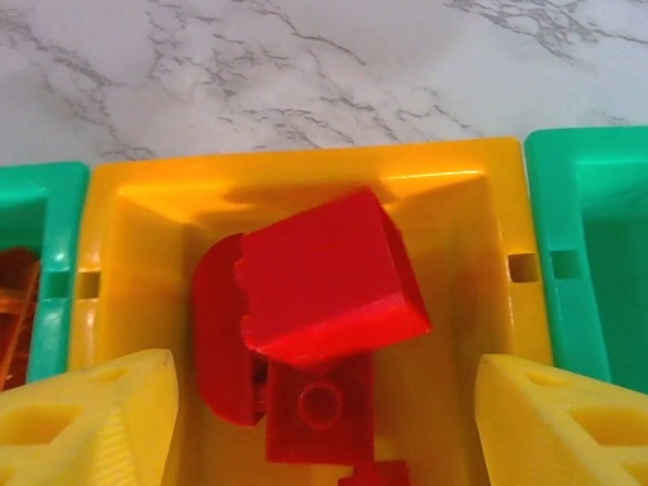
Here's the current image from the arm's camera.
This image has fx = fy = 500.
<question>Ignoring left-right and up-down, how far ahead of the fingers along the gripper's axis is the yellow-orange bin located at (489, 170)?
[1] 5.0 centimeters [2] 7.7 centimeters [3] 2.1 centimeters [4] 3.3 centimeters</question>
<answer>1</answer>
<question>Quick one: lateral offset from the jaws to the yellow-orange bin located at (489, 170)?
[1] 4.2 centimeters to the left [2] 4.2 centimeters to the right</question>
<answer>2</answer>
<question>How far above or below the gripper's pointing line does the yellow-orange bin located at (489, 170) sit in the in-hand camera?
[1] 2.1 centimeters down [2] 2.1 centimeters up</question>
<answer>2</answer>
